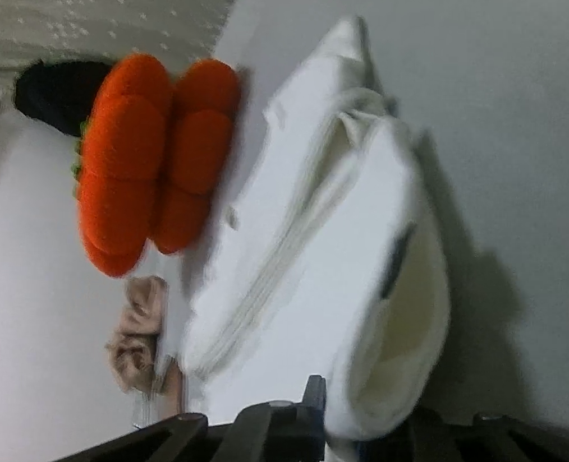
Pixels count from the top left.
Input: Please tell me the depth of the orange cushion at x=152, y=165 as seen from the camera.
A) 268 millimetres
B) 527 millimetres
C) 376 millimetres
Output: B
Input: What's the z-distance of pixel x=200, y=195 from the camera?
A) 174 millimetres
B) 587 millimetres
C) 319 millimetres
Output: B
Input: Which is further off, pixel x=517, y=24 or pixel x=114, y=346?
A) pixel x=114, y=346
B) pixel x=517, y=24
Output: A
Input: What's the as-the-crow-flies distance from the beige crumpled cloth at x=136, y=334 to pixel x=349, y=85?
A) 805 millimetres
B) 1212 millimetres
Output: A
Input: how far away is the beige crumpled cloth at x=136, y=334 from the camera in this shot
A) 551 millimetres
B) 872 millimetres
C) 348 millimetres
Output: B
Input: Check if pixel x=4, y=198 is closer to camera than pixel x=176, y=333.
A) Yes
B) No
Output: B
